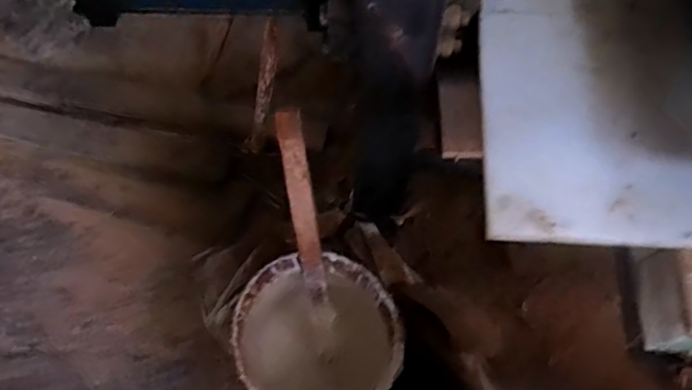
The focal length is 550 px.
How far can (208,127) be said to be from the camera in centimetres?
156.8

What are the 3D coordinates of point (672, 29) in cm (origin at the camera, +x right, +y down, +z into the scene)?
(38.7, -19.6, 65.3)

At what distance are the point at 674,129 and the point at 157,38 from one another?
1303 mm

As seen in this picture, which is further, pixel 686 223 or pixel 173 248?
pixel 173 248

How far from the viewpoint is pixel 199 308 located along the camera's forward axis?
1.333 meters

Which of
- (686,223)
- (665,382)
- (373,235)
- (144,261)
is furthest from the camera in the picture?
(144,261)

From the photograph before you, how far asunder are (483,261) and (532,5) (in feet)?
2.737

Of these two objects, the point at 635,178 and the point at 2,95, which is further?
the point at 2,95

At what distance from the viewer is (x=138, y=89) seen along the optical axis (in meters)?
1.529

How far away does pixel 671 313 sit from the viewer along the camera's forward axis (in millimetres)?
584

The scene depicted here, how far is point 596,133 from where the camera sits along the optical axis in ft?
1.909

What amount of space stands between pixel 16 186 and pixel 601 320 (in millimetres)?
1586

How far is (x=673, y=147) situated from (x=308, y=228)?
0.540 m

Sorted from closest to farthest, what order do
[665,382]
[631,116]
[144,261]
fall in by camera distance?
[631,116] → [665,382] → [144,261]

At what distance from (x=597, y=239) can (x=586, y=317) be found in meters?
0.861

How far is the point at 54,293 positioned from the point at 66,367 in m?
0.199

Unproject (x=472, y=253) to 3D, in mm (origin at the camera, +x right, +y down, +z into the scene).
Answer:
(320, 149, 1399)

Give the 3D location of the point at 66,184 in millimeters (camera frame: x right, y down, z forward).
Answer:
(-782, -29, 1546)

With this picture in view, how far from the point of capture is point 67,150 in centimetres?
157.6

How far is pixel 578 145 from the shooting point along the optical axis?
0.576m

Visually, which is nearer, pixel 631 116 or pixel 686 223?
pixel 686 223

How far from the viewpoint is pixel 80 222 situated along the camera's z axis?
1.481 metres

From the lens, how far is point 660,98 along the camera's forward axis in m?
0.625
